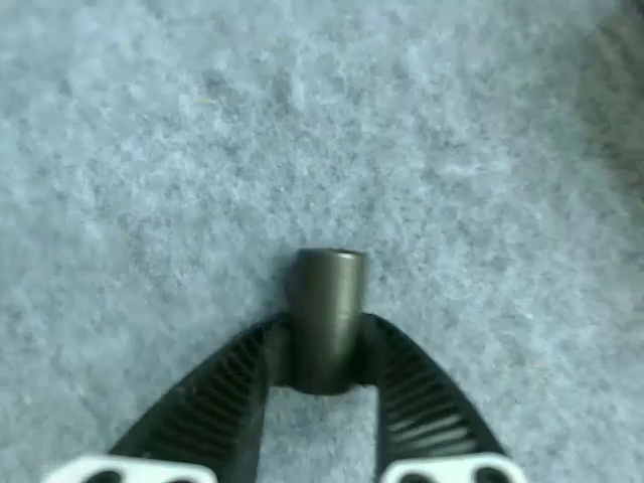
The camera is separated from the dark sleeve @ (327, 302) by 0.11 m.
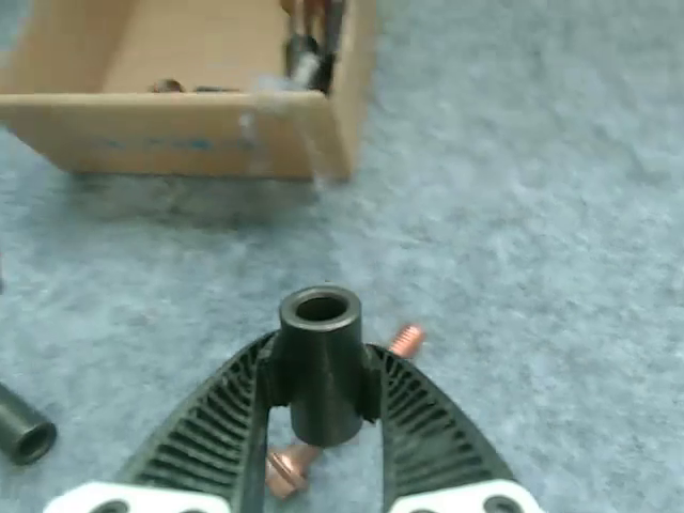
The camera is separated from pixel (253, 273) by 0.20 m.
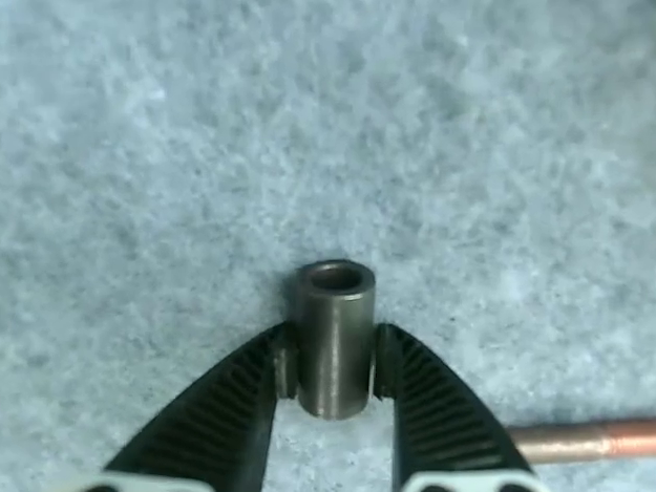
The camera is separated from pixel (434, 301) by 0.11 m.
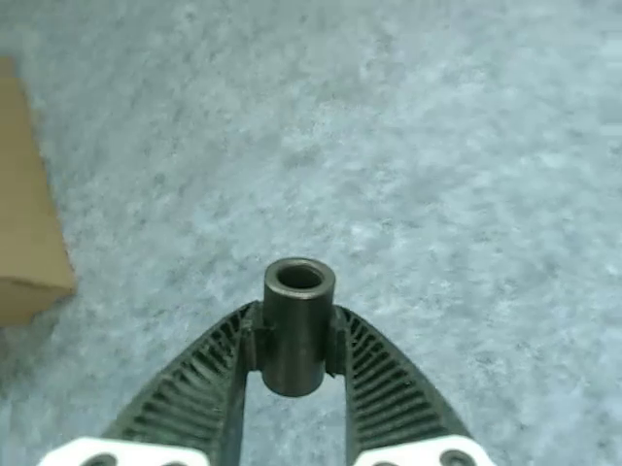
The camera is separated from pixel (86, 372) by 0.18 m.
